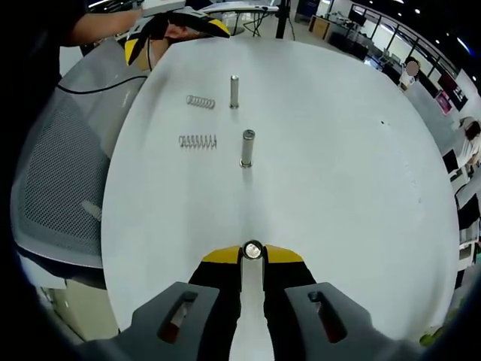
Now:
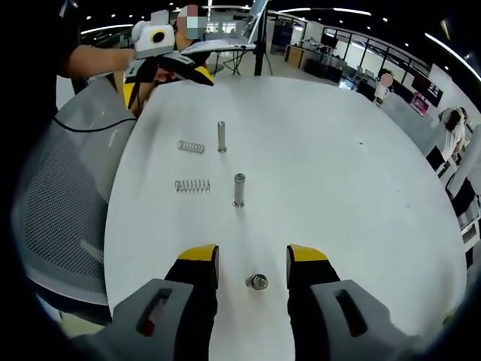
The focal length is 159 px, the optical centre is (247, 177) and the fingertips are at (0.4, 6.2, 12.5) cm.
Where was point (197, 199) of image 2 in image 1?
[201, 155]
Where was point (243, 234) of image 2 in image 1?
[247, 198]
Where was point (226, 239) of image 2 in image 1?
[229, 201]
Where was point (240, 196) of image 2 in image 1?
[248, 155]
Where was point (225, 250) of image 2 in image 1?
[225, 214]
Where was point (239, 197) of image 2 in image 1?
[247, 156]
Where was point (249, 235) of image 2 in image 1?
[254, 200]
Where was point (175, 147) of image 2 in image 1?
[184, 102]
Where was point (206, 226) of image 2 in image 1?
[208, 186]
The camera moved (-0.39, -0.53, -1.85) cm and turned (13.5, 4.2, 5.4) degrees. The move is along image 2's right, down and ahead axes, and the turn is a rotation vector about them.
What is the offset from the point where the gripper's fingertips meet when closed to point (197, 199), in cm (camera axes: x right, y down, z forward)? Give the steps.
In image 1: (201, 155)
Lens distortion: small
Without the rotation = (201, 155) rotated by (-13.5, -4.2, -5.4) degrees = (188, 198)
Parallax in x = 188 − 197 = -9 px, too small to triangulate
Estimated depth ≈ 21.7 cm
Right of the camera ≈ -7.1 cm
Down from the camera ≈ 3.1 cm
Offset = (right, down, depth) − fingertips = (-7.1, 3.1, 21.7) − (0.4, 6.2, 12.5) = (-7.5, -3.1, 9.2) cm
Is that point where the fingertips would close? no
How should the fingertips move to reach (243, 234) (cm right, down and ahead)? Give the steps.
In image 1: (247, 198)
Lens distortion: small
Without the rotation = (247, 198) rotated by (-13.5, -4.2, -5.4) degrees = (239, 239)
Parallax in y = 239 − 234 = 5 px, too small to triangulate
Estimated depth ≈ 19.2 cm
Right of the camera ≈ -0.5 cm
Down from the camera ≈ 7.1 cm
Offset = (right, down, depth) − fingertips = (-0.5, 7.1, 19.2) − (0.4, 6.2, 12.5) = (-0.9, 0.9, 6.7) cm
Is that point where the fingertips would close? no
